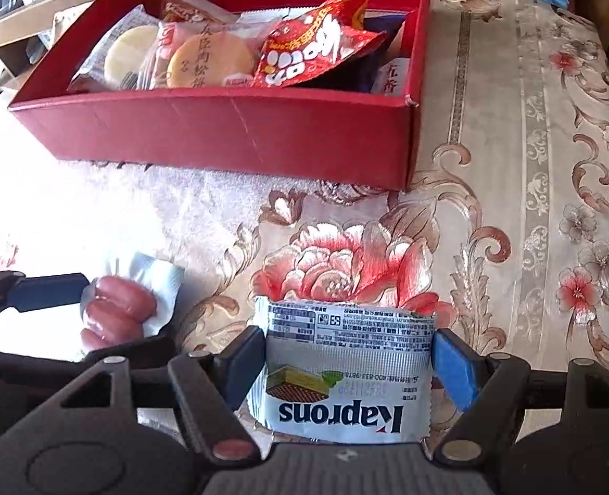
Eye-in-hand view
How far away from the viewer does the point at (214, 368) sit, in mm? A rough figure will do. 98 millimeters
How far away from the viewer does the point at (523, 299) sit, in mm? A rough figure will do. 166 millimeters
How far away from the viewer does the point at (269, 379) sit, in mm? A rough figure will do. 132 millimeters
How far away from the viewer does the point at (558, 55) sit, in mm? A rough figure will do. 215 millimeters
How far away from the viewer does the point at (100, 142) sit, in mm? A rough figure will do. 227 millimeters
How far away from the viewer does the point at (528, 63) sit, in mm? A rough figure will do. 219 millimeters
